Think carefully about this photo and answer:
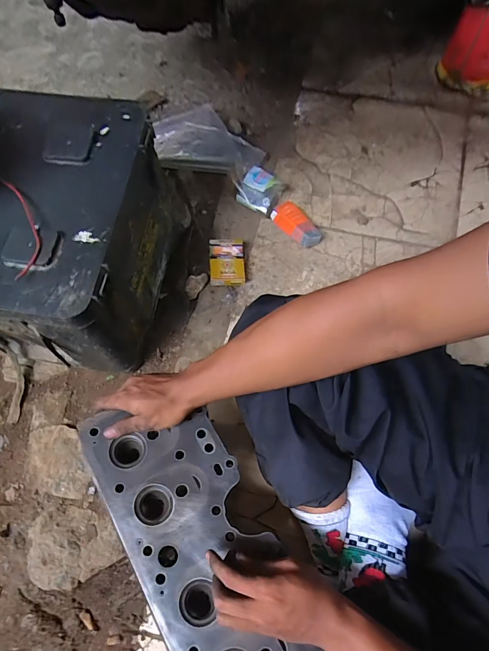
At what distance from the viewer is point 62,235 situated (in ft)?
1.682

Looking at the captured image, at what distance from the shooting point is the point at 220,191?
873 mm

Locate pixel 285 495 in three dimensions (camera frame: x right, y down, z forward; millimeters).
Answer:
(54, 232, 422)

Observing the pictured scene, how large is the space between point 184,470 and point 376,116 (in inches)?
35.64

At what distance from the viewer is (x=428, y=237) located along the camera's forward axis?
753 millimetres

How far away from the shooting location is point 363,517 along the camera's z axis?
41.3cm

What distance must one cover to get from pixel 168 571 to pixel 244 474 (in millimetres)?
212

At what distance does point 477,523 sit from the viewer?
14.11 inches

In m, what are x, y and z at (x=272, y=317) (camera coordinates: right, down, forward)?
(0.027, 0.001, 0.360)

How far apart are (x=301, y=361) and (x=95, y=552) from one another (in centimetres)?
45.0

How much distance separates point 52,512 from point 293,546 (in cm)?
39.6

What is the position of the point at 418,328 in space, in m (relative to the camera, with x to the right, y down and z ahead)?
(0.138, 0.009, 0.286)

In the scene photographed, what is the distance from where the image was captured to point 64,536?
1.558ft

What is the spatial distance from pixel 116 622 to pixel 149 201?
68.4 cm

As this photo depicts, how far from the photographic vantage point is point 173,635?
0.325m

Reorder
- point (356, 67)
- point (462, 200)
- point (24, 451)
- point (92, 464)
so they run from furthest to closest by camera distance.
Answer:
point (356, 67), point (462, 200), point (24, 451), point (92, 464)

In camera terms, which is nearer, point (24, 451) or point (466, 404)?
point (466, 404)

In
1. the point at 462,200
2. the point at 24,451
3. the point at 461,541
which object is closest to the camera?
the point at 461,541

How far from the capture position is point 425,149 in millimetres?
909

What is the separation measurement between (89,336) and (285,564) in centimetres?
40.7

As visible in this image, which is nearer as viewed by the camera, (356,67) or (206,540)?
(206,540)

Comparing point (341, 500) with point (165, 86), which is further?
point (165, 86)

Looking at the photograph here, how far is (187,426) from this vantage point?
1.499ft
